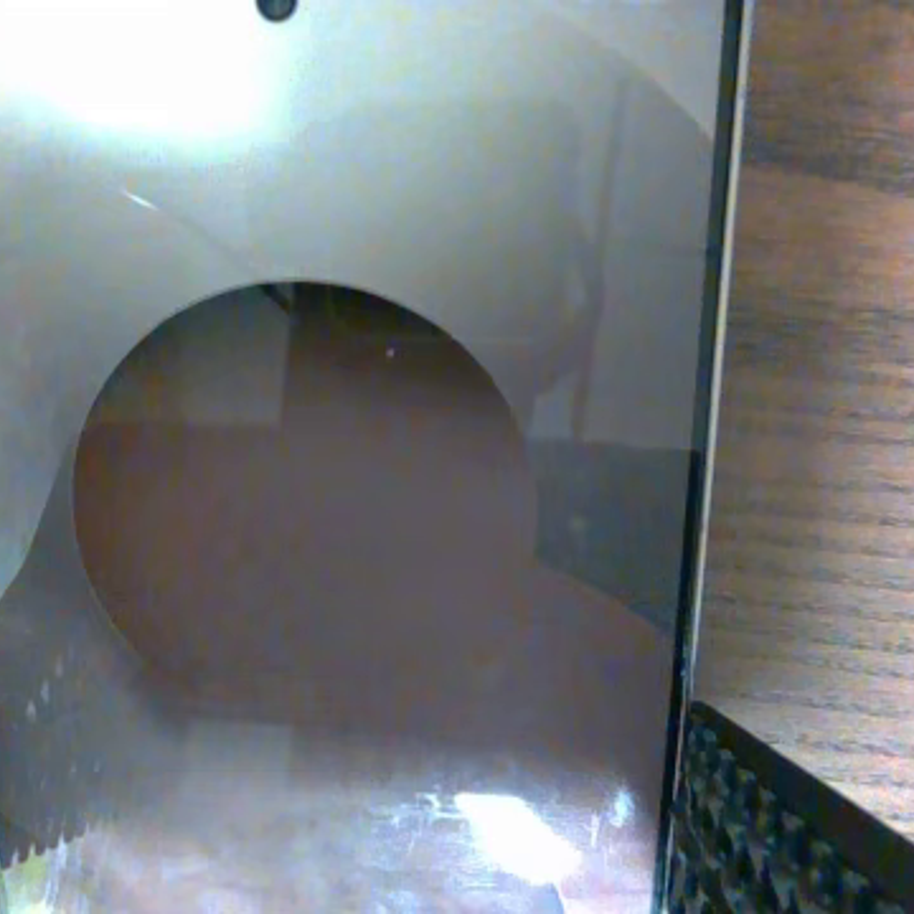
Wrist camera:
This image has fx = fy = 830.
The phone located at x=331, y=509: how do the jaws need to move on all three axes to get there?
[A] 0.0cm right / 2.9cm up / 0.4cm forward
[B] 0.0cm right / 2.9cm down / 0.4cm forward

A

